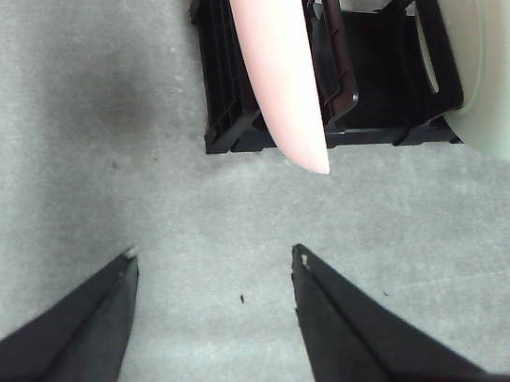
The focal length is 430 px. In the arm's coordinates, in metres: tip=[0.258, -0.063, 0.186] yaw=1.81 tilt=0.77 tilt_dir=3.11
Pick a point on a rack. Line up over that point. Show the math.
Rack: at (228, 91)
Where the gripper would land: (153, 297)
Error right in the picture ≈ 0.035 m
Error up in the picture ≈ 0.121 m
Picture right, in the arm's axes = (cos(yaw), sin(yaw)) = (cos(1.81), sin(1.81)) = (-0.237, 0.972)
Picture up, in the arm's axes = (-sin(yaw), cos(yaw)) = (-0.972, -0.237)
Move = error right × picture right + error up × picture up = 0.035 × (-0.237, 0.972) + 0.121 × (-0.972, -0.237) = (-0.126, 0.005) m
New position = tip + move = (0.258, -0.063) + (-0.126, 0.005) = (0.132, -0.058) m
Distance to move = √((-0.126)² + 0.005²) = 0.126 m
Lined up already (within 0.02 m)? 0.126 ≥ 0.02, so no
